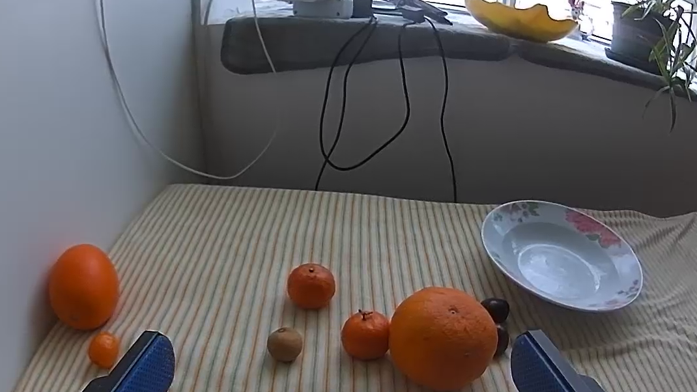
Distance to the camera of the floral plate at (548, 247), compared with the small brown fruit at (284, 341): farther.
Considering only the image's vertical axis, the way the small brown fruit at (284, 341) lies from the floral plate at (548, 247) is down.
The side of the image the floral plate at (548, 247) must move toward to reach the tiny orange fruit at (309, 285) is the left.
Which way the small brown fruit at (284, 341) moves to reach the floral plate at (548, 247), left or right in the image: right.
